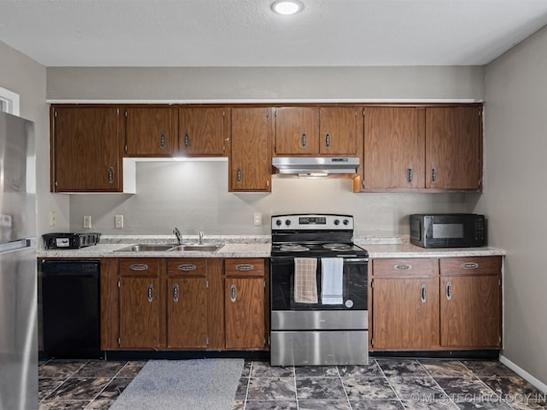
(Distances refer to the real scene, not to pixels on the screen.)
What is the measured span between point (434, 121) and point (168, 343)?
2907 millimetres

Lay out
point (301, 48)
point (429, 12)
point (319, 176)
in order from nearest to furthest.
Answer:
point (429, 12)
point (301, 48)
point (319, 176)

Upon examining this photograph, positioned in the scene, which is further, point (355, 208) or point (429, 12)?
point (355, 208)

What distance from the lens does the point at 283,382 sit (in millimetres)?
2572

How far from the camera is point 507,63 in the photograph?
2807mm

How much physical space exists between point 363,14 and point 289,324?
7.36ft

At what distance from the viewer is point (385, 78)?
10.3 feet

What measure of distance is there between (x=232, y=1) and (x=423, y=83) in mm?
1855

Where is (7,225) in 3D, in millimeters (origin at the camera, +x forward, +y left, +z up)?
(1682, 1228, -93)

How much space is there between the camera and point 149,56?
2.93 metres

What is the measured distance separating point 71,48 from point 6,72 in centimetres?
50

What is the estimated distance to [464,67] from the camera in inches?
123

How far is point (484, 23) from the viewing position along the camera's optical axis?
2378 millimetres

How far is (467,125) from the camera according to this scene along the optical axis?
10.3 feet

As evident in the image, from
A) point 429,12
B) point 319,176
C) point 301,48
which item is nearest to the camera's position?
point 429,12

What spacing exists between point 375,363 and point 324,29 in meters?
2.54

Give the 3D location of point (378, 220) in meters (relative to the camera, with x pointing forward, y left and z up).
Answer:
(3.45, -1.01, -0.15)

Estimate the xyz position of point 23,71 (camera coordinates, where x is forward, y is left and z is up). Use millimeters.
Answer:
(2901, 1990, 1065)

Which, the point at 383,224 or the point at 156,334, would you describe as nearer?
the point at 156,334

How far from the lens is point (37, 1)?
2142mm

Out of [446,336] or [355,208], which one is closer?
[446,336]

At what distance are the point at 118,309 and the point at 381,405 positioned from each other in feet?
6.78

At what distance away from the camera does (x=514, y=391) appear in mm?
2436
